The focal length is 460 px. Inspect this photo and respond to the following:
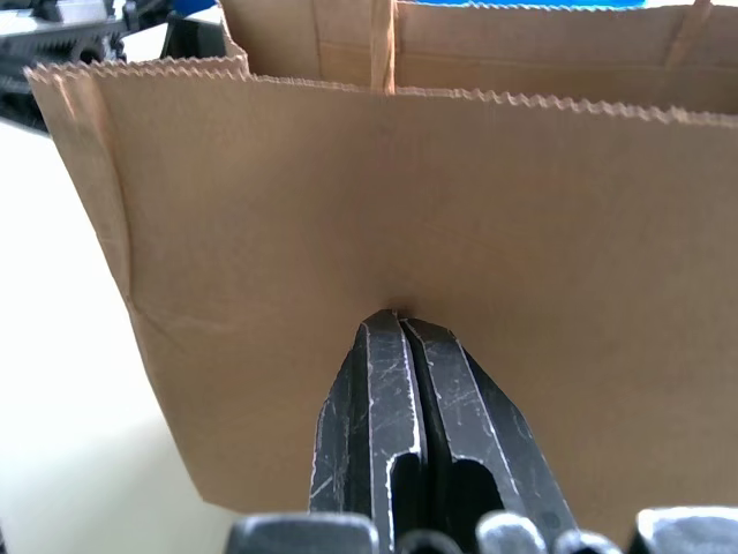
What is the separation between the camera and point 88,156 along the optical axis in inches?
3.64

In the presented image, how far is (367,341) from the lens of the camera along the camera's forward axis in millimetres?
80

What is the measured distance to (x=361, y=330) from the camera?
3.36 inches

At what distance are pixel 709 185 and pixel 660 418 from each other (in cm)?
5.1

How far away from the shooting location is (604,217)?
74 millimetres

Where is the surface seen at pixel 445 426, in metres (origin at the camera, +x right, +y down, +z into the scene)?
(0.011, 0.020, 0.060)

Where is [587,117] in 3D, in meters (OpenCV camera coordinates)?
(0.033, -0.024, 0.067)

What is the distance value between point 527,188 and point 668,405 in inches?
2.19

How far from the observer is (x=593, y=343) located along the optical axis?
88 mm

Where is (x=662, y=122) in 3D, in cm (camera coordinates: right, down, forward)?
(4.3, -2.2, 6.5)

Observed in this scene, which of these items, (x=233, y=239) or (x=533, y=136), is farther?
(x=233, y=239)

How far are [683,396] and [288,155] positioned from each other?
0.09 meters

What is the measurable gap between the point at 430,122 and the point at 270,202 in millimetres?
35

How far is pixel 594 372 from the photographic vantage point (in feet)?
0.30

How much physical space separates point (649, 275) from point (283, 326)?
0.248 feet

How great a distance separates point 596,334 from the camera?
0.09 metres

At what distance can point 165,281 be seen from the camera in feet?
0.36

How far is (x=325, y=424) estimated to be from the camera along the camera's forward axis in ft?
0.21

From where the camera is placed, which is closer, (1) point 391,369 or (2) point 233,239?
(1) point 391,369

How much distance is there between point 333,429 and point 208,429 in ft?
0.28
